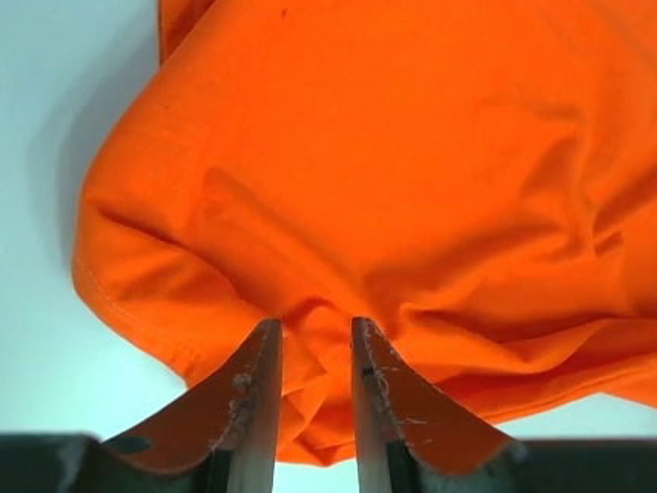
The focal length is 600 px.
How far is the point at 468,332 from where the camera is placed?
0.987ft

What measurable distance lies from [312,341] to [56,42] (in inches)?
6.38

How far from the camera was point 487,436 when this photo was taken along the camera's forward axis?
0.076 metres

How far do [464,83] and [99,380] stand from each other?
20.8 cm

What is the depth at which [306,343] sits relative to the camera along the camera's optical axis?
0.279m

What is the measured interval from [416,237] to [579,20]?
124mm

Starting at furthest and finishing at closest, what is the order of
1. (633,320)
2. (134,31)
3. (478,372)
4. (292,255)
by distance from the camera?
(633,320) → (478,372) → (292,255) → (134,31)

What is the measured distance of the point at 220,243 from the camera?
0.255 m

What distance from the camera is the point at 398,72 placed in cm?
25.6

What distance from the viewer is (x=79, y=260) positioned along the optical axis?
0.740ft

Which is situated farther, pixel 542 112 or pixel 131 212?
pixel 542 112

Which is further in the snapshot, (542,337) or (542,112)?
(542,337)

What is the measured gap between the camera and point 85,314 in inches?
9.83

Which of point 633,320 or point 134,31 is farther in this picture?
point 633,320

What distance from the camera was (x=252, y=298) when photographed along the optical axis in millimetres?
263

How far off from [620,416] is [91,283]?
33.0cm

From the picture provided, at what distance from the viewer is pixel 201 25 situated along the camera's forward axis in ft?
0.715

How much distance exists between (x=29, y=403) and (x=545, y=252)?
0.254 metres

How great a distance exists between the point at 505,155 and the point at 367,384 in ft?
0.658

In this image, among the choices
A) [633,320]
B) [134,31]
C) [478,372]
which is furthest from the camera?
[633,320]

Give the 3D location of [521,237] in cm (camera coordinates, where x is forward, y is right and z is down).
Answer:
(30.2, 9.7, -0.5)

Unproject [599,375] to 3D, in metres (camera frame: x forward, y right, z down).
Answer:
(0.318, 0.144, 0.069)

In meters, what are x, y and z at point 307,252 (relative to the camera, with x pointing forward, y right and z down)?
(0.270, -0.009, 0.003)
